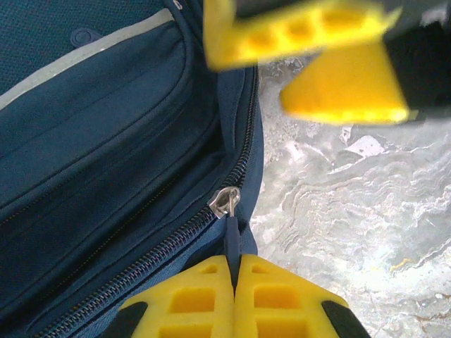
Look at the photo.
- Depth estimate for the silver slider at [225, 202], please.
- It's 10.3cm away.
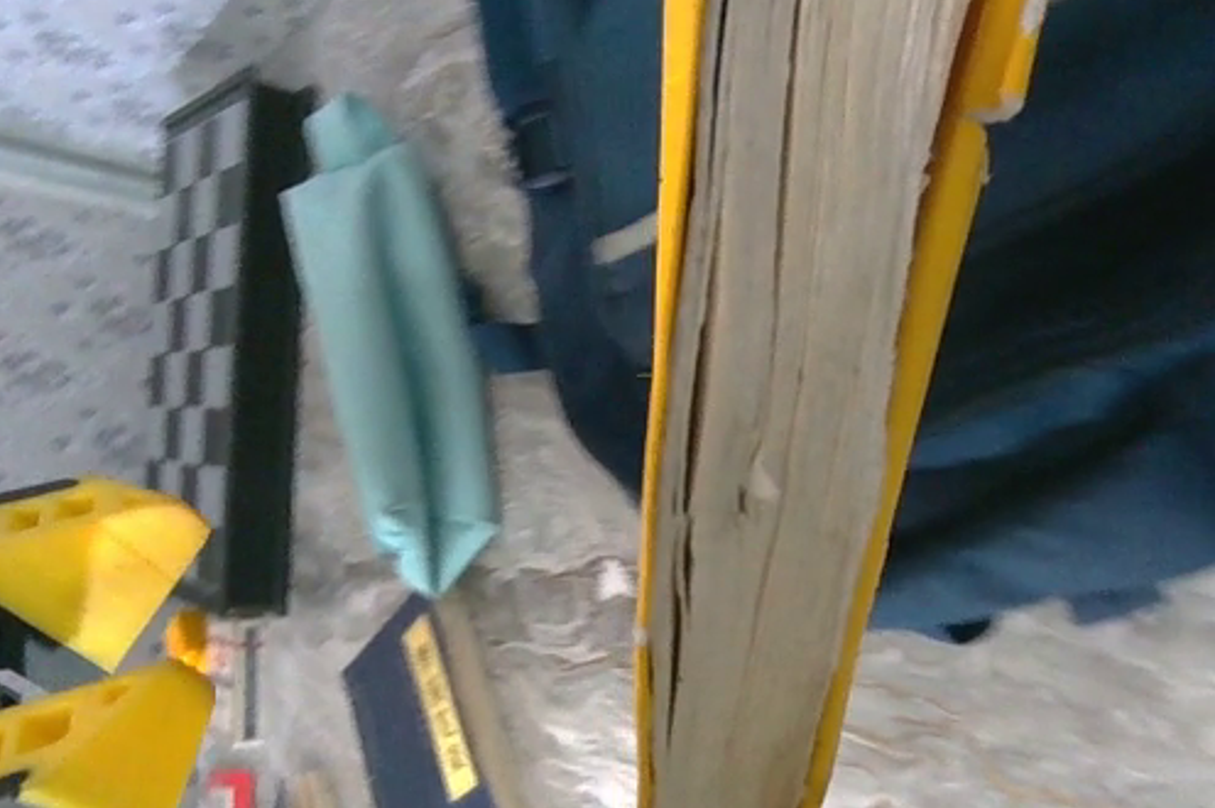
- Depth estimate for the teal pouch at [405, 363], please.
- It's 47.3cm away.
